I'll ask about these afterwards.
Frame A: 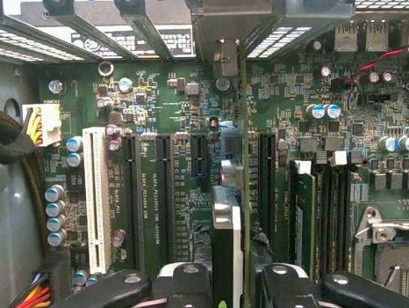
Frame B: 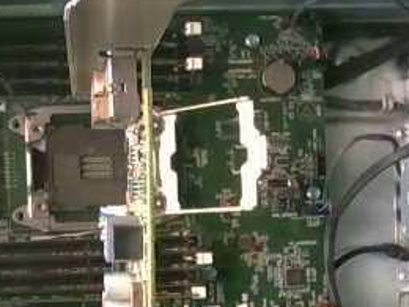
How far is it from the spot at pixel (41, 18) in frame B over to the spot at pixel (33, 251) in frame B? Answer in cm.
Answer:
14.1 centimeters
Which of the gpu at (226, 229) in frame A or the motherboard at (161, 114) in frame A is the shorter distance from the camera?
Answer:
the gpu
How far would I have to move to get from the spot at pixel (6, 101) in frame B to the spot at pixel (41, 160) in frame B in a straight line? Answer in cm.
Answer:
4.1 centimeters
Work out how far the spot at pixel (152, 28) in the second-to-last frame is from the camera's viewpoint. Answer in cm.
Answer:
12.0 centimeters
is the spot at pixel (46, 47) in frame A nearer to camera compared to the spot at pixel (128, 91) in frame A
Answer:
yes
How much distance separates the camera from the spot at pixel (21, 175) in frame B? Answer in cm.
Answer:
36.5 centimeters
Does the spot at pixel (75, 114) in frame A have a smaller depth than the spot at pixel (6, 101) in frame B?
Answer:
yes
